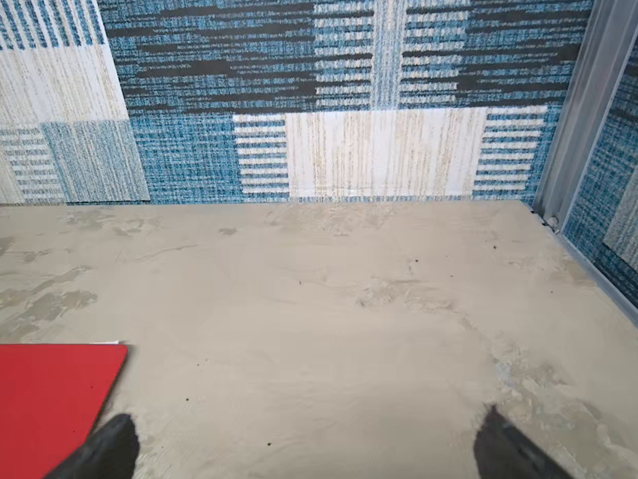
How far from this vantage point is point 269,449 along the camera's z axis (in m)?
0.213

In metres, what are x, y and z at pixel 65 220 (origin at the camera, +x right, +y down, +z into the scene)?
(-0.337, -0.023, 0.453)

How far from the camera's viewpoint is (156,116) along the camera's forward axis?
46.1 cm

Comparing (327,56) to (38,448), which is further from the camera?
(327,56)

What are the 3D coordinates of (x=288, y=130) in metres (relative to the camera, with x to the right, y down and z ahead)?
(-0.041, -0.135, 0.464)

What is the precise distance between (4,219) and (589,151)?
0.753 meters

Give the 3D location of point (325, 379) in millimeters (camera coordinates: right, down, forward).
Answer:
(4, 94, 253)

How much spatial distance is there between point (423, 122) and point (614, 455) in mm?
356

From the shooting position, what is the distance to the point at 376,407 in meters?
0.235

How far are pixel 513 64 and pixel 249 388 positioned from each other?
1.425ft

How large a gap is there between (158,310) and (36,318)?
0.363ft

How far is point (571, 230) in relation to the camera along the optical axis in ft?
1.519

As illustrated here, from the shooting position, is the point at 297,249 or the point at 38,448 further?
the point at 297,249

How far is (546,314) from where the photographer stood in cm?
30.2

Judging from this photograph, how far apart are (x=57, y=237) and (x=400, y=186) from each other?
0.447m

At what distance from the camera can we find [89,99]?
452 mm

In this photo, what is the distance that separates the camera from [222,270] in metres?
0.359

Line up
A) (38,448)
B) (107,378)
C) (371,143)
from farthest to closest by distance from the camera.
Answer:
(371,143)
(107,378)
(38,448)

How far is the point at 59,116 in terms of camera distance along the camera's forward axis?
1.520ft

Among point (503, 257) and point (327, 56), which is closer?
point (503, 257)

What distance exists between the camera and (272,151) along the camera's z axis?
478 millimetres

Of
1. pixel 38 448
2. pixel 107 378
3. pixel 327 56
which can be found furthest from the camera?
pixel 327 56

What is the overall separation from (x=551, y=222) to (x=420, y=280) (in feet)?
0.799
